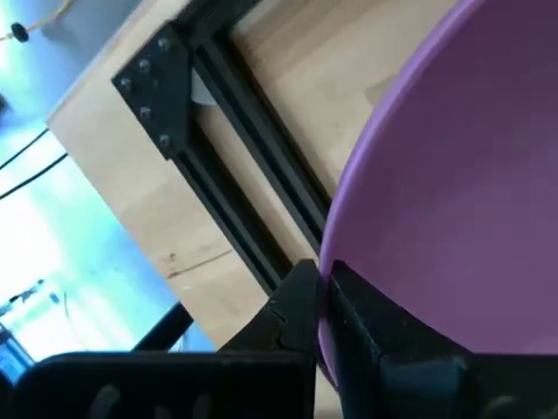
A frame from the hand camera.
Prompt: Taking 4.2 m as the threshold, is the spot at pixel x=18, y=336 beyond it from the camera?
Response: no

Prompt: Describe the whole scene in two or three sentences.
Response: Black gripper fingers are pinched together at the rim of a large purple bowl-like object on the right. Behind it is a light wooden surface with black metal bars joined by a bolted plate. A bright, bluish area with some dark cables is visible past the edge of the wood on the left.

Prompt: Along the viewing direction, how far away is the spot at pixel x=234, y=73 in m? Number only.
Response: 0.210

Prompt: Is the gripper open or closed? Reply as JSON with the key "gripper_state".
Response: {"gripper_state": "closed"}

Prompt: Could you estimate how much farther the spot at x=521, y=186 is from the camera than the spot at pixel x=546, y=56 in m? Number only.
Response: 0.025

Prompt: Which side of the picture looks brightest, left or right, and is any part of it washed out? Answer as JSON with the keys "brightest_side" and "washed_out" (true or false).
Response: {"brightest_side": "left", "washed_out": true}

